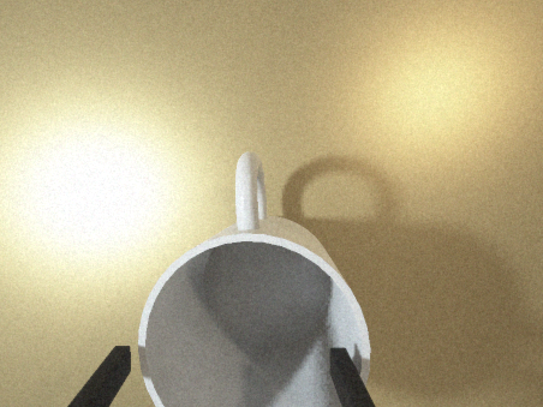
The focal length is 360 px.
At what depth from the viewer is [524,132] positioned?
0.236 meters

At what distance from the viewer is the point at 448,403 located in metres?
0.244

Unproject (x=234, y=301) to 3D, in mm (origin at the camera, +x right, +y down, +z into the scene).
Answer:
(-25, 65, 243)

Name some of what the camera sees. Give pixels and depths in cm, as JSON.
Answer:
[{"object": "mug", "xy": [251, 336], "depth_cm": 24.3}]

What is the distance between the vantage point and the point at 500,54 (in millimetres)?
235

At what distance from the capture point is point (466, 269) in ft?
0.788

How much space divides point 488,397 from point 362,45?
0.783ft

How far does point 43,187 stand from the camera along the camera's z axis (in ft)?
0.820

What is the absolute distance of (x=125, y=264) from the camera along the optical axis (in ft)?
0.818

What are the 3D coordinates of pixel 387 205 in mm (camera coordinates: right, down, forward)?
(74, 1, 241)

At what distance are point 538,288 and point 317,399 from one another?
0.165 m

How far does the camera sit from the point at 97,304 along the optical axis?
0.251m

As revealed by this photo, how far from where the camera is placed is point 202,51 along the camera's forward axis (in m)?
0.242
